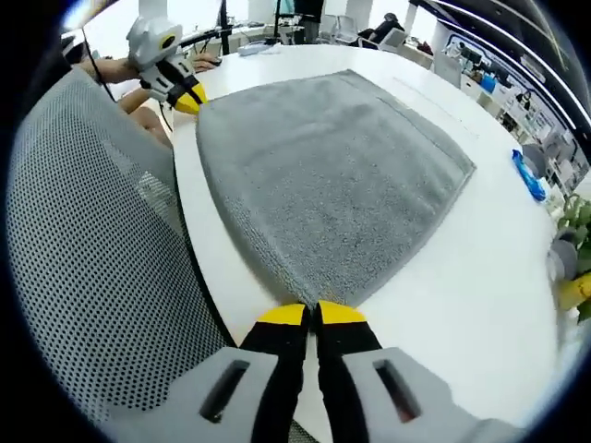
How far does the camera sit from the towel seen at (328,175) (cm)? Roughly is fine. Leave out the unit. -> 18
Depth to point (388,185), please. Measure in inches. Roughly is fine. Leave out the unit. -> 7
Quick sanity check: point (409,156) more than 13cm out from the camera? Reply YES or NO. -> YES
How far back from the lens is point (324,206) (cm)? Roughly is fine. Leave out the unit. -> 17
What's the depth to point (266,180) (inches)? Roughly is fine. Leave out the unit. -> 7
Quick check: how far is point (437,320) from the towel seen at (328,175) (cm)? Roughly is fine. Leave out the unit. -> 17
